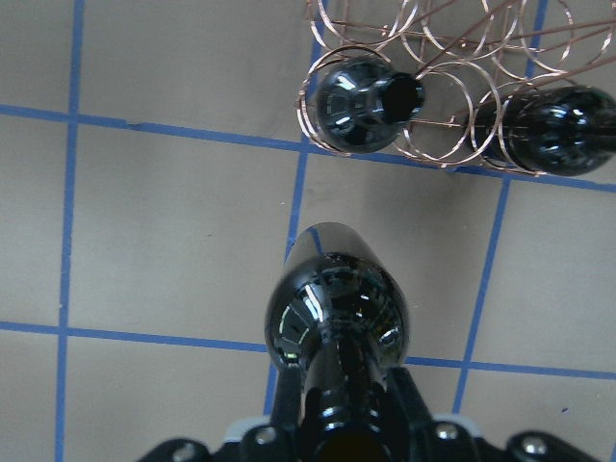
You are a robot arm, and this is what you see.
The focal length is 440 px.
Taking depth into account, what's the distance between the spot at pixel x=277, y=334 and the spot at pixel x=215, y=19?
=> Approximately 372 mm.
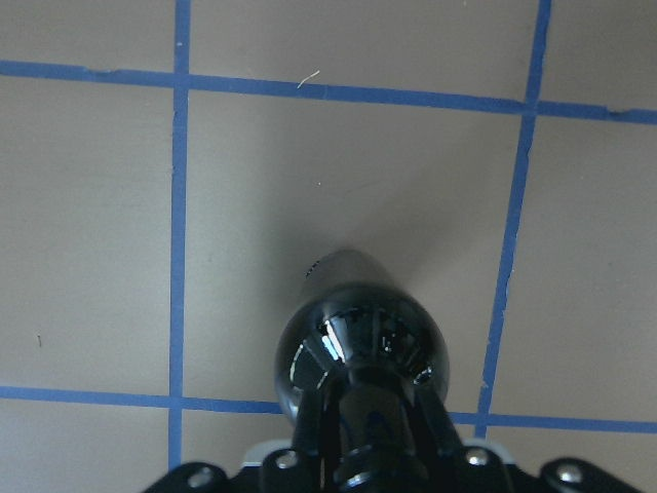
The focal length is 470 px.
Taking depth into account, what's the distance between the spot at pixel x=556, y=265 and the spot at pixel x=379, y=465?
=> Approximately 283 mm.
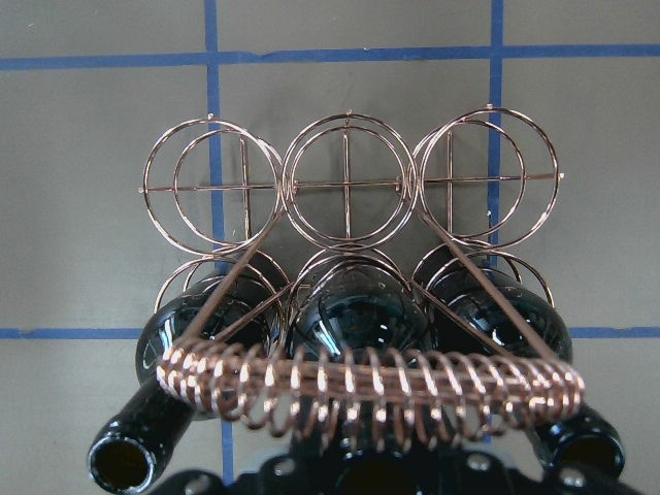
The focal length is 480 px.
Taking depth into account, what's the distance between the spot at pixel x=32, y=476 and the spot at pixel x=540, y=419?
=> Approximately 526 mm.
